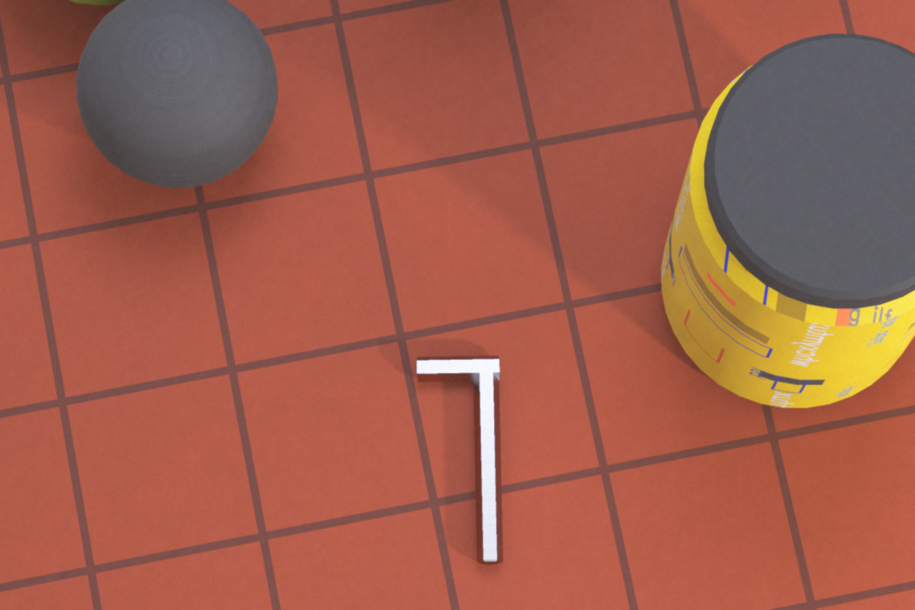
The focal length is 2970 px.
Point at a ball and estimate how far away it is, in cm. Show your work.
Pixel: (176, 90)
Edges: (76, 94), (277, 94)
Span in pixels = 277 - 76 = 201 px
Actual span: about 6.6 cm
Depth = focal length * actual span / span in pixels = 2970 * 6.6 / 201 = 97.5 cm
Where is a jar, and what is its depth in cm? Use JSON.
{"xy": [800, 224], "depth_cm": 86.1}
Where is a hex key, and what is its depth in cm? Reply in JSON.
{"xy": [483, 441], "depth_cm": 98.3}
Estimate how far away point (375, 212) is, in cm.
101.0
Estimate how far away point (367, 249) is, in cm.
100.7
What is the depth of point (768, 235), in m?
0.860
